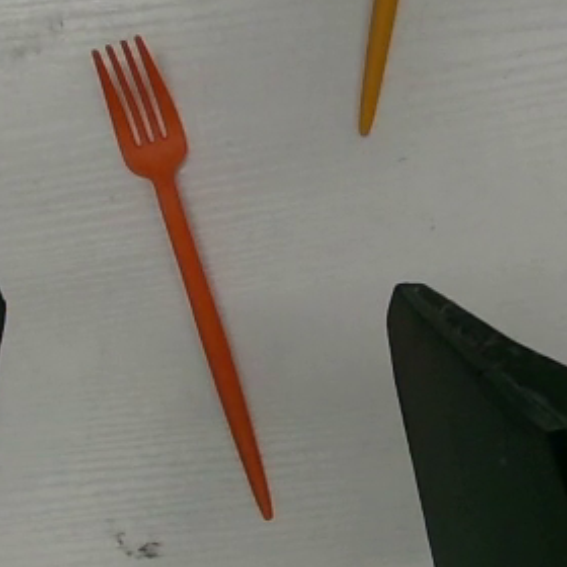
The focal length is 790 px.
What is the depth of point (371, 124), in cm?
27.2
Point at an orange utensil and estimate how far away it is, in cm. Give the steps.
Position in the image: (142, 112)
Endpoints: (121, 44), (271, 515)
Size in the image = sqrt((271 - 121)^2 + (515 - 44)^2) = 494 px
Physical size: about 17.5 cm
Depth = focal length * physical size / size in the image = 790 * 17.5 / 494 = 28.0 cm
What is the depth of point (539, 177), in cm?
27.4
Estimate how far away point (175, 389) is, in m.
0.282
